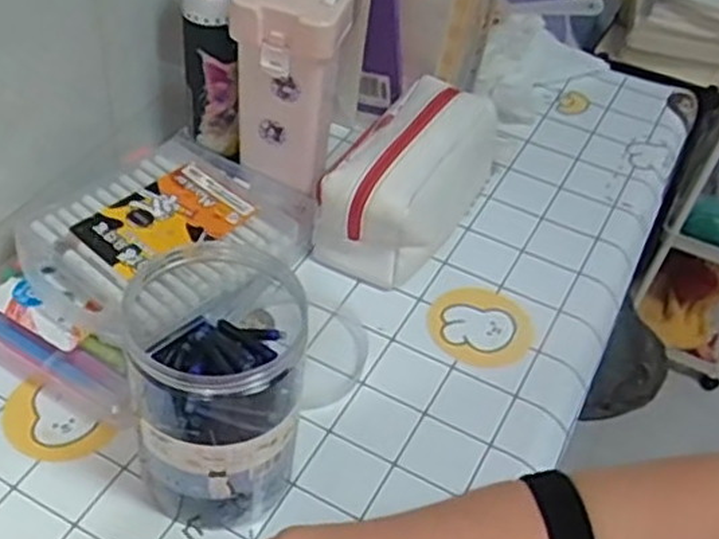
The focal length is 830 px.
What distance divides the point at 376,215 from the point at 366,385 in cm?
12.7

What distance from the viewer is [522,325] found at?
66.3 centimetres

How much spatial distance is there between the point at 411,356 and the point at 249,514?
0.182 metres

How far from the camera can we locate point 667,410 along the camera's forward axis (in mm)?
1708

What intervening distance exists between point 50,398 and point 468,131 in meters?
0.410

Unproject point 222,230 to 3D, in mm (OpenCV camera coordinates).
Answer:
(-103, -29, 621)

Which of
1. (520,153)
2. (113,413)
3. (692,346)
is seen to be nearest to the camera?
(113,413)

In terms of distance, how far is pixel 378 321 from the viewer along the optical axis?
0.647 meters

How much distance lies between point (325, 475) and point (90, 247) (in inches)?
9.19

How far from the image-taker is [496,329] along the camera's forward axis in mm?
657

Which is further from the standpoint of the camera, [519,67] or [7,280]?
[519,67]

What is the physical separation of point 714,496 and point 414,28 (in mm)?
479

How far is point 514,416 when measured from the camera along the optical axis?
597 mm

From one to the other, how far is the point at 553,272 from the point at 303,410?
26.3 centimetres

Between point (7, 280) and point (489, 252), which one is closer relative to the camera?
point (7, 280)

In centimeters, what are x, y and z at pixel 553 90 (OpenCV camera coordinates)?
(20.4, -18.8, 92.6)

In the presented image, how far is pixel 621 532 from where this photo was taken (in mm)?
405

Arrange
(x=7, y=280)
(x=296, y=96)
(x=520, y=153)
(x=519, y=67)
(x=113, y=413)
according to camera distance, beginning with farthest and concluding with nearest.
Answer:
(x=519, y=67)
(x=520, y=153)
(x=296, y=96)
(x=7, y=280)
(x=113, y=413)

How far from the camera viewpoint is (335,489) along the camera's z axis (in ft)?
1.747

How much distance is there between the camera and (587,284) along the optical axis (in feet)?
2.341

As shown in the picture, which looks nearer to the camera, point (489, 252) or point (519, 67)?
point (489, 252)

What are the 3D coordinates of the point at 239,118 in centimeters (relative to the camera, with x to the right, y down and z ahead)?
(-10.1, -12.6, 70.6)

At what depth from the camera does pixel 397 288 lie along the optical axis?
2.216 feet
